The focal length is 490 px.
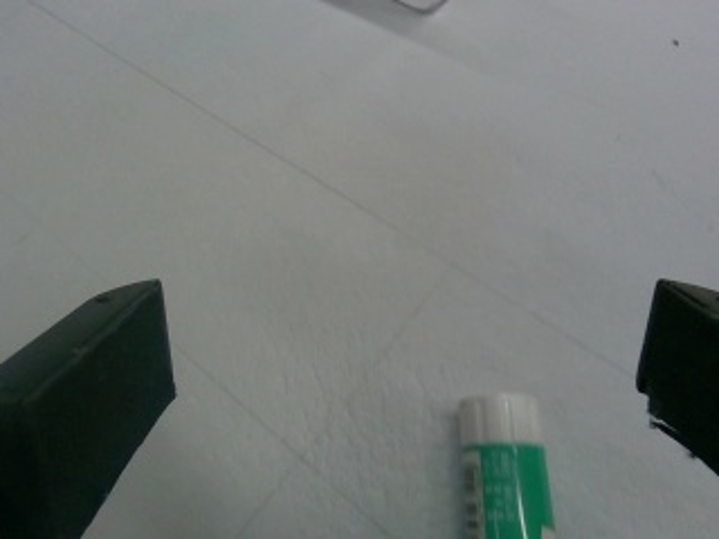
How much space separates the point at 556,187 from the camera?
20.8 cm

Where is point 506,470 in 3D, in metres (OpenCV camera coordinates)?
(0.042, 0.057, 0.138)

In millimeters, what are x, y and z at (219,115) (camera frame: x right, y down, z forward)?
(-70, -77, 242)

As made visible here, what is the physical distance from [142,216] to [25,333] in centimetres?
6.7

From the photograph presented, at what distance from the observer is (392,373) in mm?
179

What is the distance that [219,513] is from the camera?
0.164 m

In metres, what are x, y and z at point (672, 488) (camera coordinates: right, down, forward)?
(0.100, 0.070, 0.155)

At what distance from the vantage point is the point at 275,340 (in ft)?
0.619

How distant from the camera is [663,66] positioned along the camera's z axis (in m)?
0.234

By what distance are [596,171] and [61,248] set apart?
0.237 m

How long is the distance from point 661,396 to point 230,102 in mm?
226

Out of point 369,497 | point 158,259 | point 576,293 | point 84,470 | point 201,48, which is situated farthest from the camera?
point 201,48

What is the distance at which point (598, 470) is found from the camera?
0.521 feet

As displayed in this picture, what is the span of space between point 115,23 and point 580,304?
291mm

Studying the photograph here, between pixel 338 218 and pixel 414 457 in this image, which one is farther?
pixel 338 218

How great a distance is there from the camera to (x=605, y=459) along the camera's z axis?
160 mm

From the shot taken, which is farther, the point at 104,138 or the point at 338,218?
the point at 104,138

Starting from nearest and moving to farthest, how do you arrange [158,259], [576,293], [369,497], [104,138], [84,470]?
[84,470] < [369,497] < [576,293] < [158,259] < [104,138]

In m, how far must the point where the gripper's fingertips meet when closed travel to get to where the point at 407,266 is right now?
0.086

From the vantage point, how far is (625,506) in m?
0.154

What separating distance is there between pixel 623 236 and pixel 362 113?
12.8 centimetres

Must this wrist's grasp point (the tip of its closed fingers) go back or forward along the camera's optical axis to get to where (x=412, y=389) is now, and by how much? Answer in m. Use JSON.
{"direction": "forward", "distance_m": 0.063}

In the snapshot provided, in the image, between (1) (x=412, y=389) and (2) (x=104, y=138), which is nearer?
(1) (x=412, y=389)

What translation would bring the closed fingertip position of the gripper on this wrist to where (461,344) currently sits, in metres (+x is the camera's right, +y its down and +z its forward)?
(0.029, 0.022, 0.069)

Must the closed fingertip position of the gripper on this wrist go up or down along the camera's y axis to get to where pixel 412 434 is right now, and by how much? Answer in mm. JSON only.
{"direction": "down", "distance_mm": 51}

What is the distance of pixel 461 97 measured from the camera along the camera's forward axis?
0.769ft

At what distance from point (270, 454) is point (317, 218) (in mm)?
96
